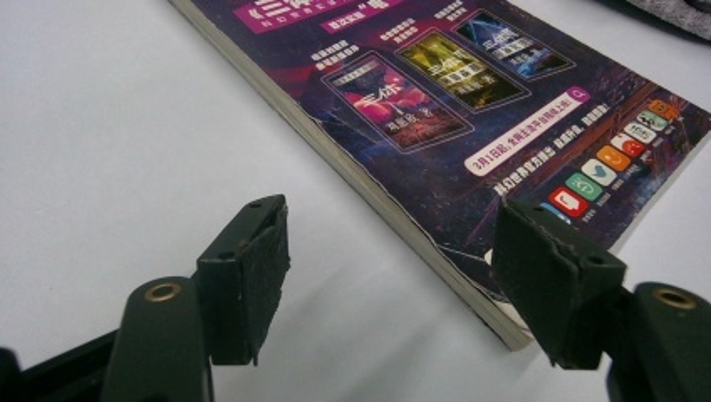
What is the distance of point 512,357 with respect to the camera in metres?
0.116

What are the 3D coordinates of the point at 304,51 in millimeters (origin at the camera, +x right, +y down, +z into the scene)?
(-26, -76, 184)

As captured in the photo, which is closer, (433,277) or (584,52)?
(433,277)

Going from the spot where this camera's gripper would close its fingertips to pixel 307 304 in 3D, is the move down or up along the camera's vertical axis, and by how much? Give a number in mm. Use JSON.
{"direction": "down", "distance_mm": 26}

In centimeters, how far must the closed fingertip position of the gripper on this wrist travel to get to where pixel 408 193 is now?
3.1

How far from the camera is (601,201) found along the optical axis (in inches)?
5.92

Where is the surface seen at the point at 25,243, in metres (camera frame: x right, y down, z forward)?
(-0.108, 0.014, 0.119)

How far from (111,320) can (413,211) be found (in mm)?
104

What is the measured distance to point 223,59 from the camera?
0.185 m

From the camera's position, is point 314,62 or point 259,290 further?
point 314,62

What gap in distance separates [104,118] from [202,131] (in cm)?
4.1

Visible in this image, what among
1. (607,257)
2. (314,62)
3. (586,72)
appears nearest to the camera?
(607,257)

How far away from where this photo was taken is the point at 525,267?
0.275ft

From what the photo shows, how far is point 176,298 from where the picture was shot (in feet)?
0.204

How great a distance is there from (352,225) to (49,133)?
0.421 ft

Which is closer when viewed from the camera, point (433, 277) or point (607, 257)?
point (607, 257)

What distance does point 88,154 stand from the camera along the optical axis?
142mm

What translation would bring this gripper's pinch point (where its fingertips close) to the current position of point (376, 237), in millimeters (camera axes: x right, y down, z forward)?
(-2, 6, 22)

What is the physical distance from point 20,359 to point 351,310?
92 millimetres

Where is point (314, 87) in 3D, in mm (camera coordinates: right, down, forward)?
(-19, -53, 169)

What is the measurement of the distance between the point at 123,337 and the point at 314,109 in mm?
123

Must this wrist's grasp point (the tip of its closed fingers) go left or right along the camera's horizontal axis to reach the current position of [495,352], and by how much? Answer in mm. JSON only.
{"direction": "right", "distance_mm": 35}

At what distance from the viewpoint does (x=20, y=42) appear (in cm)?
17.5

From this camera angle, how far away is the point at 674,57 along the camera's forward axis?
9.56 inches

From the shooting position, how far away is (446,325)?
0.393ft

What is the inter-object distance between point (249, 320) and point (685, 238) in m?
0.180

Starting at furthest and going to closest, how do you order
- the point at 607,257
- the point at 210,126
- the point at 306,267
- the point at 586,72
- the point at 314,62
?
the point at 586,72 → the point at 314,62 → the point at 210,126 → the point at 306,267 → the point at 607,257
